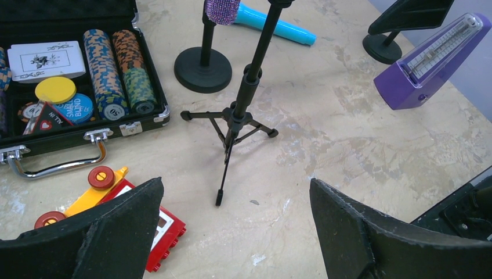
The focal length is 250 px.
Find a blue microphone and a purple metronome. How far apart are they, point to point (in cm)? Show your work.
Blue microphone: at (250, 17), depth ≈ 56.0 cm
Purple metronome: at (414, 78), depth ≈ 52.1 cm
Gap across the image ≈ 37.6 cm
Depth gap = 56.0 − 52.1 = 3.9 cm
Distance = √(gap across the image² + depth gap²) = √(37.6² + 3.9²) = 37.8 cm
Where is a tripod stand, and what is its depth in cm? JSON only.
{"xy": [234, 114], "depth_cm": 32.3}
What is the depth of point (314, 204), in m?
0.136
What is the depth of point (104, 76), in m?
0.369
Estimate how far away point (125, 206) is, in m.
0.099
